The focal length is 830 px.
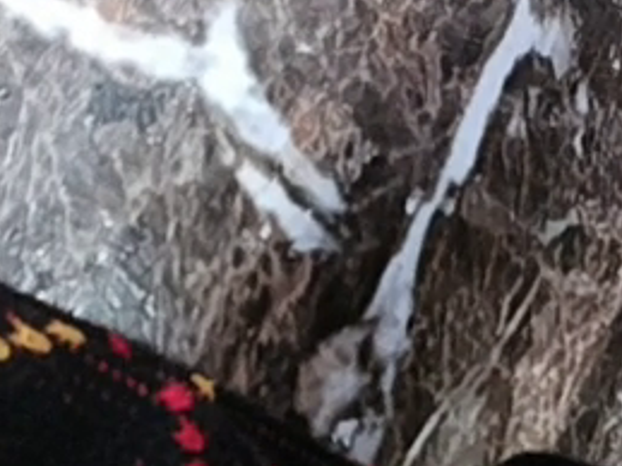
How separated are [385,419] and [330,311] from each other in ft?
0.064

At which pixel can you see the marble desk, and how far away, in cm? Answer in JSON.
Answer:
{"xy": [397, 61], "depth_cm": 10.5}

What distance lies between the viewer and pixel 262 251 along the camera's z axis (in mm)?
95

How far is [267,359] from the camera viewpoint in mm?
97

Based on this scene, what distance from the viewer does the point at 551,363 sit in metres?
0.137

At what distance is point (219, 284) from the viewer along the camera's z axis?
9.2 cm

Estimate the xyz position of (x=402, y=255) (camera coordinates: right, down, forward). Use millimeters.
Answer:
(12, 3, 110)

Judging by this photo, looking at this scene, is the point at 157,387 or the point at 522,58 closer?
the point at 157,387

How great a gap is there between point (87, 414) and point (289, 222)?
0.123 feet

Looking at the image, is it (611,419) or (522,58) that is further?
(611,419)

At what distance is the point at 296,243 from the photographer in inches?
3.86

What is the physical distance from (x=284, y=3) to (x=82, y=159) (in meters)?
0.030

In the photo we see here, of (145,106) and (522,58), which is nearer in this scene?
(145,106)

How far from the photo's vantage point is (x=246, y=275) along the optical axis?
94 millimetres

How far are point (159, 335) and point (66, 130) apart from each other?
0.079 ft

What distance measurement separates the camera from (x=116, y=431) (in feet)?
0.225

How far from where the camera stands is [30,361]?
0.066 metres

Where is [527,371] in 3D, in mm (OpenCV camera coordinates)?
(36, 23, 132)
